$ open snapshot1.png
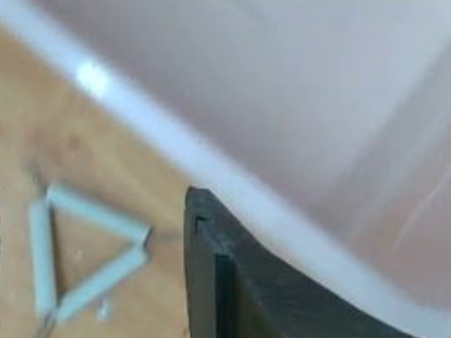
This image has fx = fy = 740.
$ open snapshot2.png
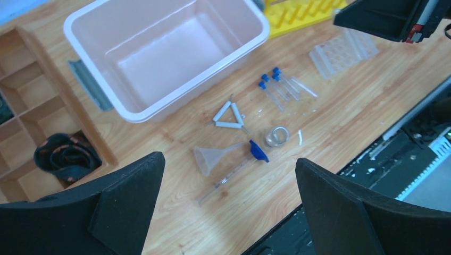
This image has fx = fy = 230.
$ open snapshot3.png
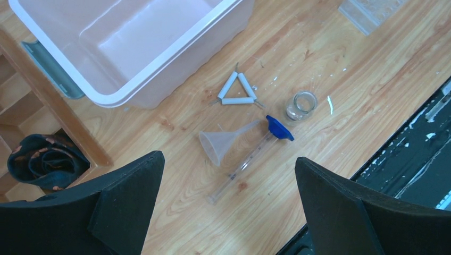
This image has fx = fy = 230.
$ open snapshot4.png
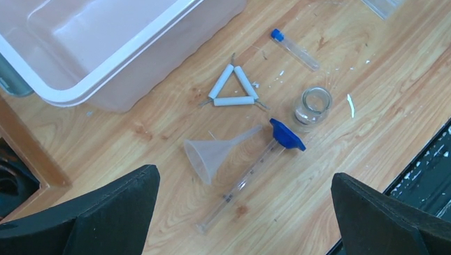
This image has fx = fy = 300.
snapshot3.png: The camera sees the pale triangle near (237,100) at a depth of 16 in.
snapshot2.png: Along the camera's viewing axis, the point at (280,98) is 21 in out.
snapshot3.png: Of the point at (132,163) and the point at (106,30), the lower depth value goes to the point at (132,163).
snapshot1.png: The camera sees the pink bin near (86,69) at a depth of 9 in.
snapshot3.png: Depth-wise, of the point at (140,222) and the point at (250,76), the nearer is the point at (140,222).
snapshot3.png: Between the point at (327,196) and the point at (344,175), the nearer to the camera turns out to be the point at (327,196).
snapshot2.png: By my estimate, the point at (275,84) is 21 in from the camera.
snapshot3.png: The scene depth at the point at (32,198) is 15 in.
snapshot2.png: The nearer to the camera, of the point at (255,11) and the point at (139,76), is the point at (255,11).
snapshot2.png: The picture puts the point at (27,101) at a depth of 19 in.
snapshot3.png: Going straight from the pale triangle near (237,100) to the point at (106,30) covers 11 in.
